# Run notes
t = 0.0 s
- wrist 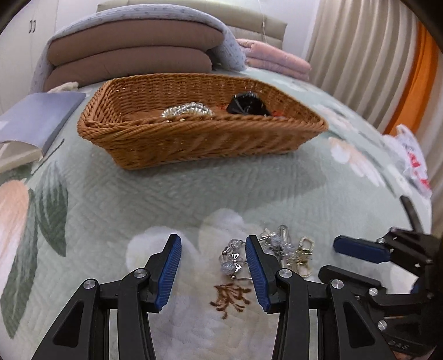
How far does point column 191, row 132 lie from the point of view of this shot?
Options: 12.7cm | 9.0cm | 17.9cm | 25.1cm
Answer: 12.7cm
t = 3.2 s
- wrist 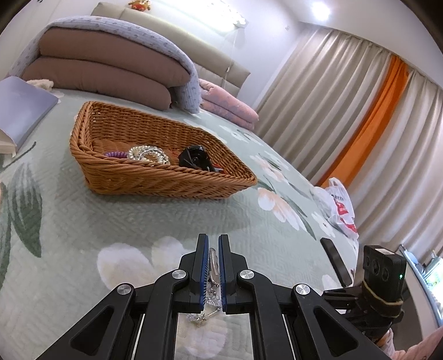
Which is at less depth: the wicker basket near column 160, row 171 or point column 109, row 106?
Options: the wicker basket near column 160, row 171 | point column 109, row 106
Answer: the wicker basket near column 160, row 171
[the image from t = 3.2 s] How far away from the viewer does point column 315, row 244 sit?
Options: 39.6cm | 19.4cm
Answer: 39.6cm
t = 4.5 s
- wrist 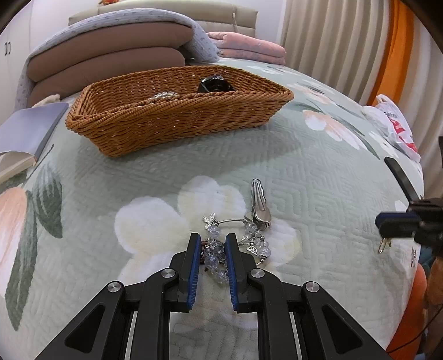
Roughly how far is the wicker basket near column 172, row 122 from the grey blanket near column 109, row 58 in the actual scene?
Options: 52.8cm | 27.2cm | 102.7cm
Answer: 52.8cm
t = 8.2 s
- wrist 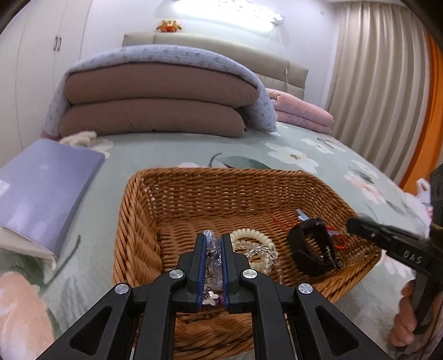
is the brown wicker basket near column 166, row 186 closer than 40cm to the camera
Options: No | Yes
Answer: Yes
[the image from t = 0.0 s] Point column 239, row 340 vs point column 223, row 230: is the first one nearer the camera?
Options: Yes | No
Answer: Yes
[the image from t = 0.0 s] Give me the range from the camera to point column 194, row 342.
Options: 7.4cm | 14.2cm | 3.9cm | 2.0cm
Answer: 7.4cm
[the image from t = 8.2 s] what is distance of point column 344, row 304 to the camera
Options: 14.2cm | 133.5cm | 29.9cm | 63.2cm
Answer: 14.2cm
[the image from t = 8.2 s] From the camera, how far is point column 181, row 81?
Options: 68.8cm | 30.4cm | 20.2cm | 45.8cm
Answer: 45.8cm
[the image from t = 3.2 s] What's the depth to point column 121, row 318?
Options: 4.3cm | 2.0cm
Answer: 4.3cm
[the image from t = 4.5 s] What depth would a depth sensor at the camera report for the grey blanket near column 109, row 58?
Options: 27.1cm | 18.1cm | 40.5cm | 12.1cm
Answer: 40.5cm
